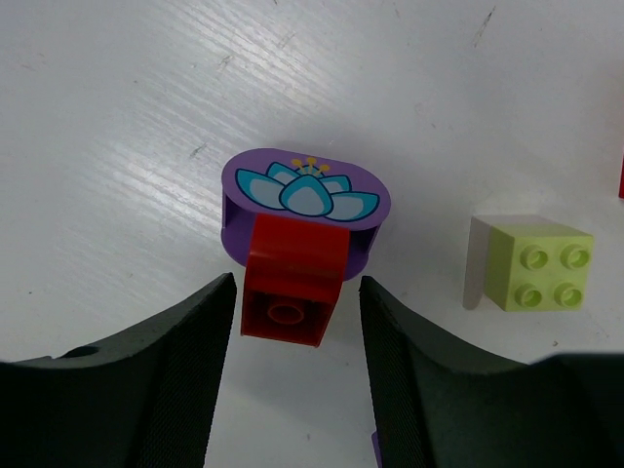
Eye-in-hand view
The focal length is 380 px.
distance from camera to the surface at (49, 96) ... 163 millimeters
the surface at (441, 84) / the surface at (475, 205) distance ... 57 millimeters
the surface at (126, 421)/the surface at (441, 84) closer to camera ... The surface at (126, 421)
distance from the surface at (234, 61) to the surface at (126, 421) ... 144 millimeters
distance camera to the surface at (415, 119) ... 169 millimeters
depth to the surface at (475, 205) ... 180 millimeters
